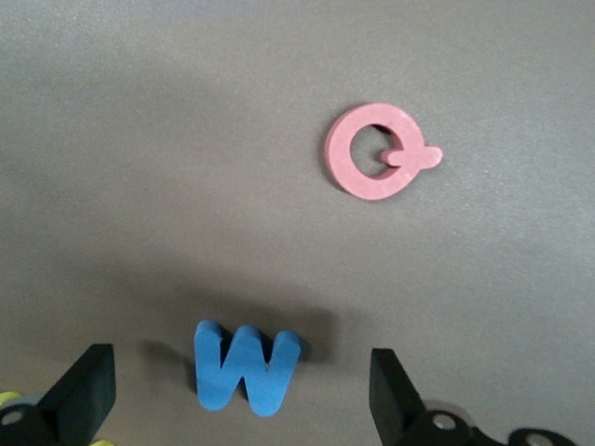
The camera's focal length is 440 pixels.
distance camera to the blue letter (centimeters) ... 15.7
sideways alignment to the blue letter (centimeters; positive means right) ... -0.9
